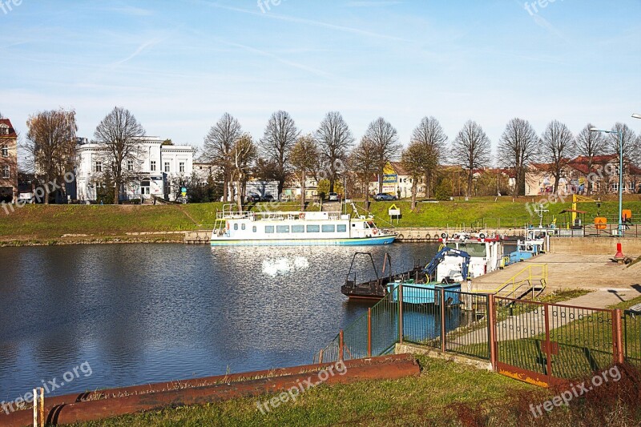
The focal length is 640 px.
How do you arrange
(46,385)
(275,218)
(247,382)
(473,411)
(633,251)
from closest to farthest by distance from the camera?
(473,411), (247,382), (46,385), (633,251), (275,218)

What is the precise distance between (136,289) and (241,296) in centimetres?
746

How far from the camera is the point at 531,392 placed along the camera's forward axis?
11.9 meters

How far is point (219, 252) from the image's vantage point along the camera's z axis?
204 feet

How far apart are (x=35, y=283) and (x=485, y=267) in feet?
95.9

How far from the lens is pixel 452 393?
40.4ft

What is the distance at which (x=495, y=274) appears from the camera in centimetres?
3266

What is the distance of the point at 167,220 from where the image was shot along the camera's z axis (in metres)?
79.0

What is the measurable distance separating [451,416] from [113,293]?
105 feet

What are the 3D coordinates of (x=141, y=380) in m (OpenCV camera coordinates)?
(-5.85, 5.45, 20.77)

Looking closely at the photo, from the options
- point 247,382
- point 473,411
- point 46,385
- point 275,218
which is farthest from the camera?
point 275,218

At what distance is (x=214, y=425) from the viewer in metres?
10.8

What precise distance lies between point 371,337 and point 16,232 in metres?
64.9

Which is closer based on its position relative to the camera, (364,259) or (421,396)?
(421,396)

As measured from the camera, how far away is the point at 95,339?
88.6 feet

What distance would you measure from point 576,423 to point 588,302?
1492 centimetres

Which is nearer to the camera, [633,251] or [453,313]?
[453,313]

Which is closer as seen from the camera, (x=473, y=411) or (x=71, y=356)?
(x=473, y=411)

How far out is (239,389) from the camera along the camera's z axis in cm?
1237

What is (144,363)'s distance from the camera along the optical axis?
22922mm

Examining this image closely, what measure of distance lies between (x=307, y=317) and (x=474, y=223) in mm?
50015

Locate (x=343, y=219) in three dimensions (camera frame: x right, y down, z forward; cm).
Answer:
(250, 70, 6950)

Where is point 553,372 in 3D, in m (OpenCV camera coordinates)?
(4.88, 3.33, 13.32)
